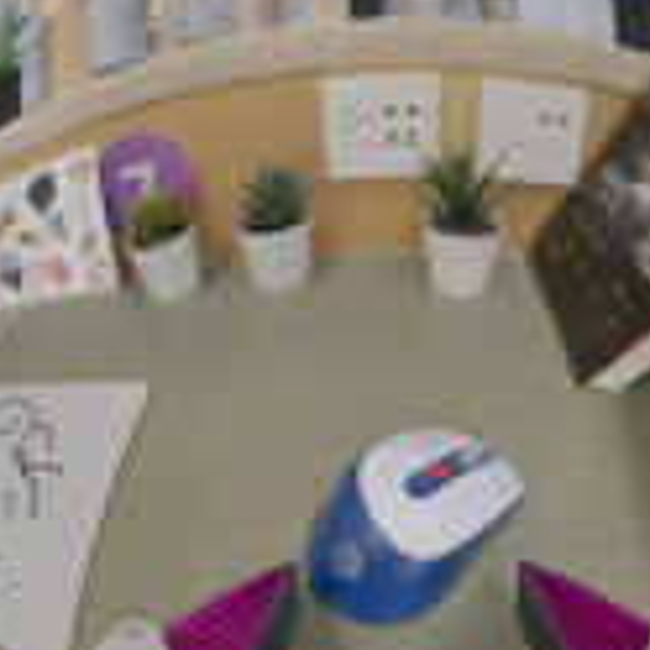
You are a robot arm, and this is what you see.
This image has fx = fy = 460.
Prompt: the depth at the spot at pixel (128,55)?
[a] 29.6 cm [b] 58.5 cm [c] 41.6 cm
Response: b

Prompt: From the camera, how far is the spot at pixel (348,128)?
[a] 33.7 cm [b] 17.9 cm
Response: a

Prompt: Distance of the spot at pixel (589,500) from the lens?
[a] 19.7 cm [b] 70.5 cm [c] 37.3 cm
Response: a

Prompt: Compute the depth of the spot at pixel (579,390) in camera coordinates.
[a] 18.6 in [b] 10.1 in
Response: b

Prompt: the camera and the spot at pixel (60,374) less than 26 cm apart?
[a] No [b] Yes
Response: a

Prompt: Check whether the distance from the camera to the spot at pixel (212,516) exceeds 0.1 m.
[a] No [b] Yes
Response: b

